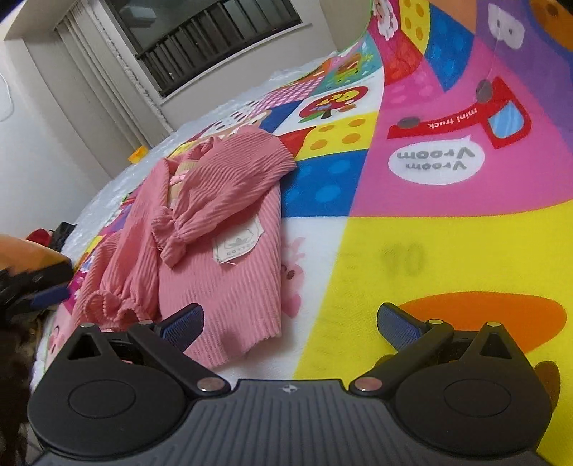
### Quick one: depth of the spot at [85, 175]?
roughly 160.7 centimeters

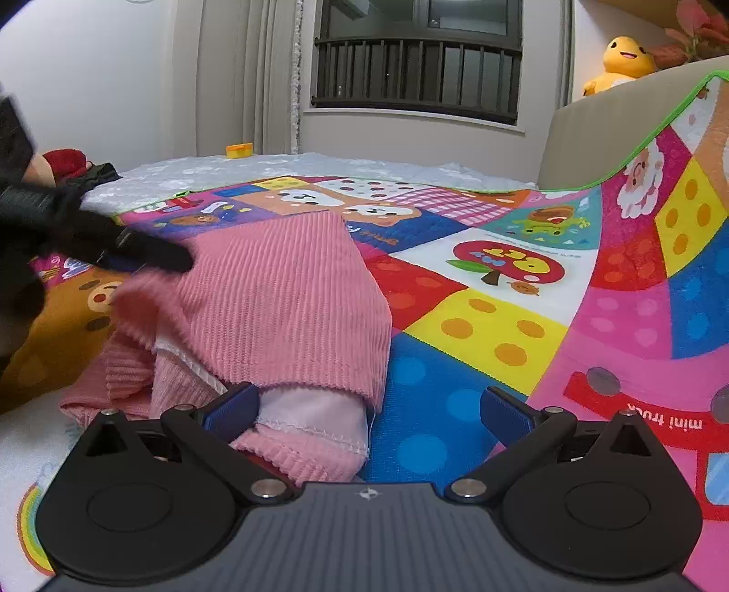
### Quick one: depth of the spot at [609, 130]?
roughly 43.5 centimeters

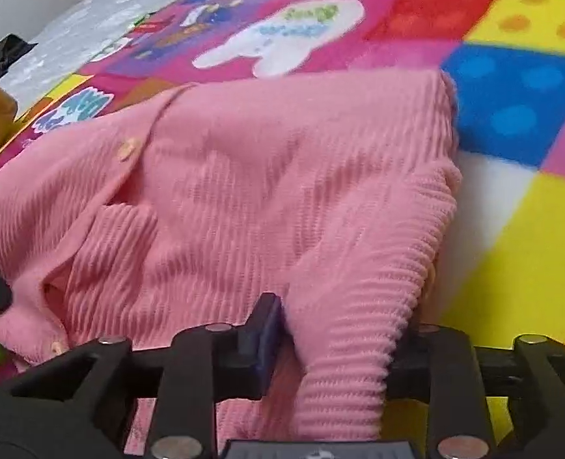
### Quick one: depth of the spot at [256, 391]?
roughly 9.6 centimeters

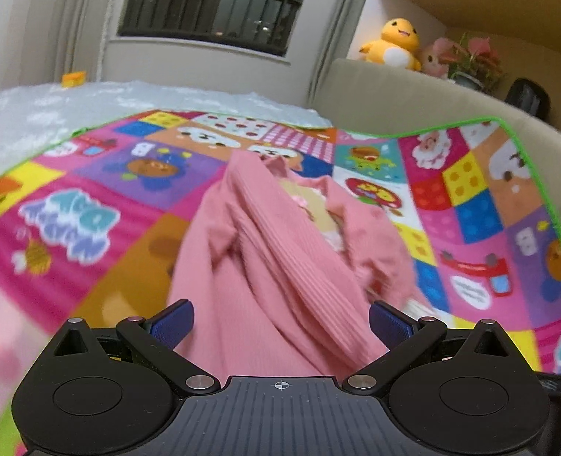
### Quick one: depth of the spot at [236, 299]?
roughly 21.0 centimeters

